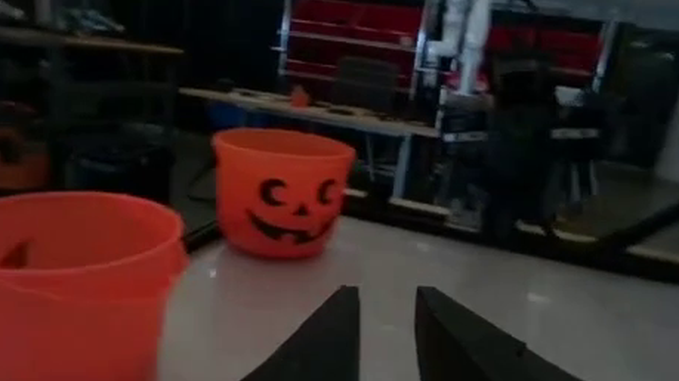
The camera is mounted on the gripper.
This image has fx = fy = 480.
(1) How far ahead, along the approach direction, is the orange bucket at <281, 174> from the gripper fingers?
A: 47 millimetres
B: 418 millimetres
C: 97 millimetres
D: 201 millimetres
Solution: B
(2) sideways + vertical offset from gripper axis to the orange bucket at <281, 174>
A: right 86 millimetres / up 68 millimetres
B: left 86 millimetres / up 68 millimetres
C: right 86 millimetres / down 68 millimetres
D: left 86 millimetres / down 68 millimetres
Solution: D
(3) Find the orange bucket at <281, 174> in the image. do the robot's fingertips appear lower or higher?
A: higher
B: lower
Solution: B
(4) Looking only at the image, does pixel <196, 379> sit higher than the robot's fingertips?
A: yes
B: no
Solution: B
